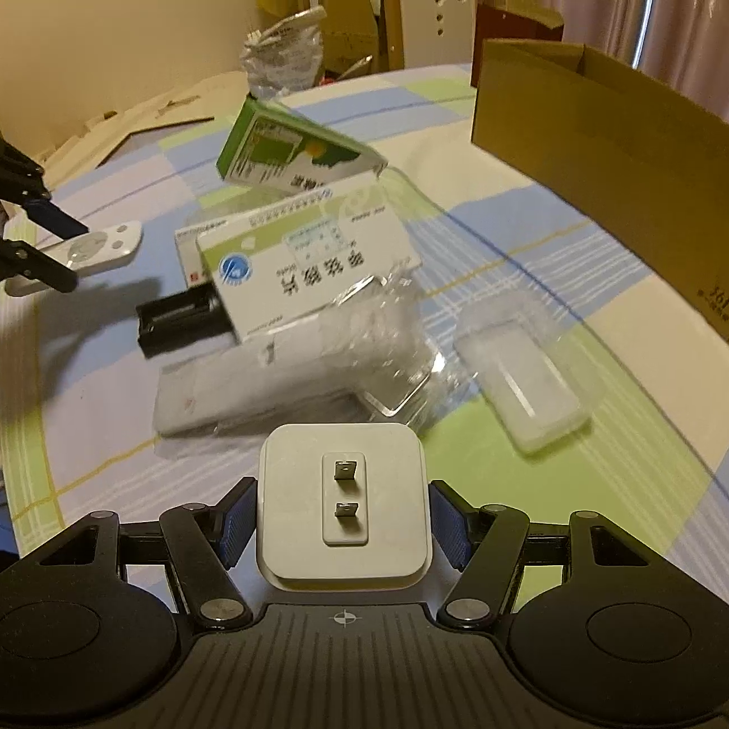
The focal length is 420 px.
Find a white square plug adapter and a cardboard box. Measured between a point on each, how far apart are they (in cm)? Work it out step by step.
White square plug adapter: pixel (344, 492), depth ≈ 12.2 cm
Cardboard box: pixel (658, 170), depth ≈ 22.8 cm
Difference across the image ≈ 32.0 cm
Depth difference = 22.8 − 12.2 = 10.6 cm
Total distance = √(difference across the image² + depth difference²) = √(32.0² + 10.6²) = 33.7 cm
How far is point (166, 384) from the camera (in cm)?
22.5
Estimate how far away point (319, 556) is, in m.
0.113
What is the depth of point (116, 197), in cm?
36.0
